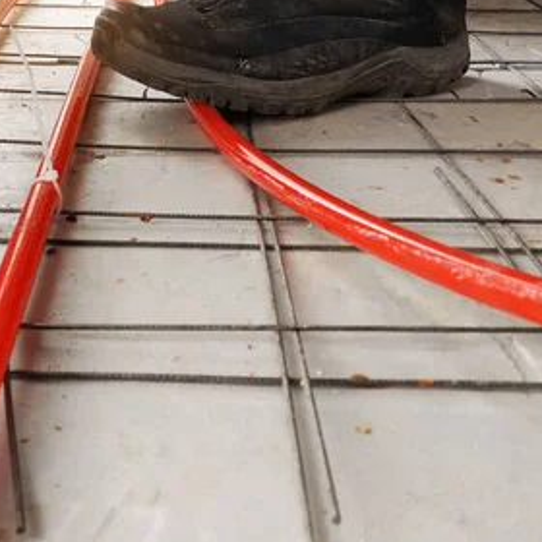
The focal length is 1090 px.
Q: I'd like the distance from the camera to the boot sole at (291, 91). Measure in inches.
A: ~34 inches
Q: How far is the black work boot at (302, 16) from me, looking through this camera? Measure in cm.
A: ~86 centimetres
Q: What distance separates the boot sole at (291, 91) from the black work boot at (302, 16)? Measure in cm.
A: ~6 centimetres
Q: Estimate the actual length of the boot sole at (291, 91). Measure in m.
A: ~0.29 metres
